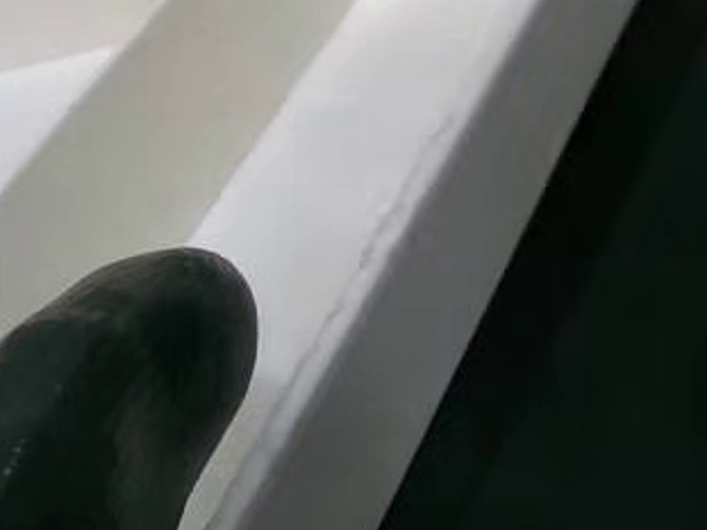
The point at (478, 426) appears at a camera distance of 13cm.
The point at (560, 499) is at a depth of 12cm.
The camera is separated from the point at (246, 312) by 10cm.
Depth comparison of the point at (373, 267) and the point at (523, 194): the farther is the point at (523, 194).
The point at (671, 28) appears at a camera distance of 19cm.
The actual distance between the point at (671, 28) and the point at (405, 73) is close to 6cm.
